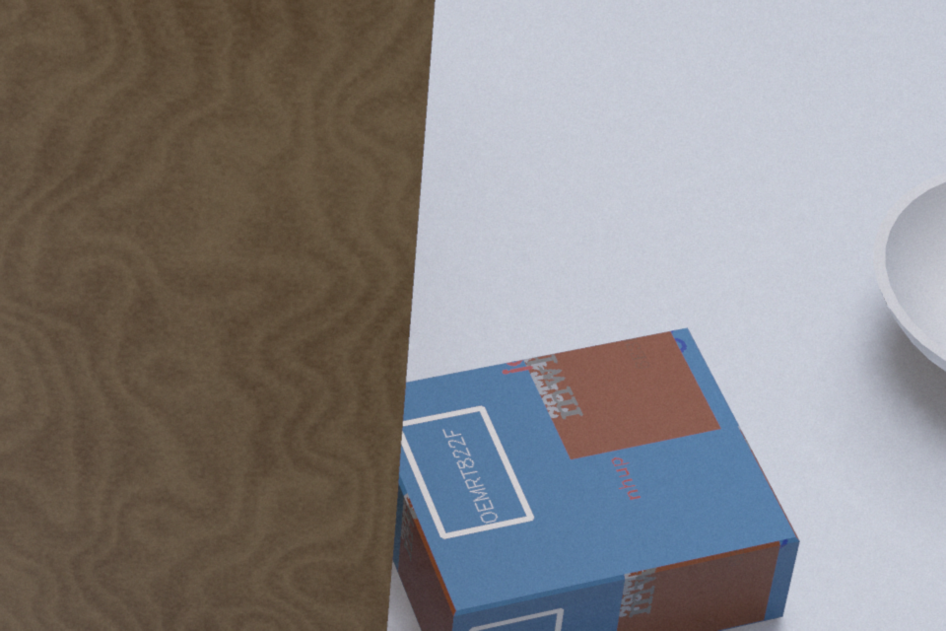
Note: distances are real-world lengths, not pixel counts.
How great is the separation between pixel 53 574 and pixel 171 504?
0.077 ft

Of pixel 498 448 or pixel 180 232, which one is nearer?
pixel 180 232

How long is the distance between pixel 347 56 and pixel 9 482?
3.58 inches

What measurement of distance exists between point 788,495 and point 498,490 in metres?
0.084

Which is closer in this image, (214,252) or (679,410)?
(214,252)

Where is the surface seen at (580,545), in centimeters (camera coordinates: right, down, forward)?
(2.4, 5.2, 66.5)

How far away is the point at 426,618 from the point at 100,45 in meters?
0.335

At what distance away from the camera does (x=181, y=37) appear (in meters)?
0.356

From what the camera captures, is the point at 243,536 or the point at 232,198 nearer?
the point at 232,198

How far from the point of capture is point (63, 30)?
13.96 inches

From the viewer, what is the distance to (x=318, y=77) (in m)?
0.361

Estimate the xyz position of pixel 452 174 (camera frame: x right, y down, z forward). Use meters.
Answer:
(-0.005, -0.038, 0.792)

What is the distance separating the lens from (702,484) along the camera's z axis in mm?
681

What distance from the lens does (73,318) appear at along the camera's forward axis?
389mm

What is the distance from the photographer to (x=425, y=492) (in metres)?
0.673

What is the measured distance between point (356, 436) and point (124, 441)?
32 millimetres

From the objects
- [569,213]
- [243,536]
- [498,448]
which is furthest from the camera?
[569,213]

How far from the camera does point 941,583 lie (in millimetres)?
703

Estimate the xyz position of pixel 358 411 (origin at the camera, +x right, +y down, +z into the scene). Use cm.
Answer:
(-1.6, 1.3, 40.4)

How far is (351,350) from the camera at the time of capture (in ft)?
1.296

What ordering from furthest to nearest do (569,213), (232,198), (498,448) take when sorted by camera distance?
(569,213), (498,448), (232,198)

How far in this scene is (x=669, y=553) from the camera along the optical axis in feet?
2.182
